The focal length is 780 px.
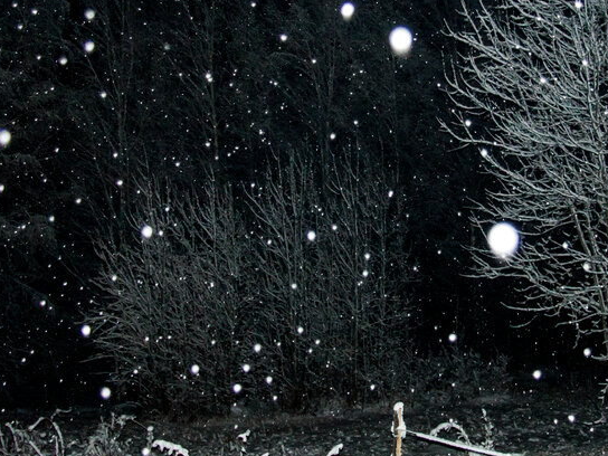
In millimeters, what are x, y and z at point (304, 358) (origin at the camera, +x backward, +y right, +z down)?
(-21218, 86, 3387)

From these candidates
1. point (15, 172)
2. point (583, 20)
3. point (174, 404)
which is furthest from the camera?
point (15, 172)

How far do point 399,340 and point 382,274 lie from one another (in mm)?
2006

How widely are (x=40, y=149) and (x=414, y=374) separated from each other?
47.0 feet

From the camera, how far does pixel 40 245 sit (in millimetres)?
25769

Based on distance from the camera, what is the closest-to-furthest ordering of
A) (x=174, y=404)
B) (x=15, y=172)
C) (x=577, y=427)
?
(x=577, y=427) < (x=174, y=404) < (x=15, y=172)

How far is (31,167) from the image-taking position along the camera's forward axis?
2629cm

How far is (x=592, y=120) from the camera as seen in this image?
34.3 ft

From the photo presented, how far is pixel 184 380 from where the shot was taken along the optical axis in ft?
66.9

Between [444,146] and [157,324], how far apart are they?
11344mm

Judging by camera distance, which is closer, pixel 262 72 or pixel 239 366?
pixel 239 366

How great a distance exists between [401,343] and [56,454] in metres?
11.3

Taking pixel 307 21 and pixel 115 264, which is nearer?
pixel 115 264

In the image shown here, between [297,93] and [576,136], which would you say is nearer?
[576,136]

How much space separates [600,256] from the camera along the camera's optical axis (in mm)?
10916

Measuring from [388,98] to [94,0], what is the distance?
449 inches

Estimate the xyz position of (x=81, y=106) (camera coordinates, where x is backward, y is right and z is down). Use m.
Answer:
(-27.59, -7.36, -4.15)

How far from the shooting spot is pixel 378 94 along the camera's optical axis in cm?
2729

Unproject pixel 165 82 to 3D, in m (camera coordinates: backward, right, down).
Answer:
(-28.99, -4.88, -5.30)

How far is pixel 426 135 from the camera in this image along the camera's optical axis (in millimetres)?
26784

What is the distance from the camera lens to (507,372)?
24215mm

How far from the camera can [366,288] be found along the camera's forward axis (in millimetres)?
21314

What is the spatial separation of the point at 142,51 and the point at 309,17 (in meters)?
6.05
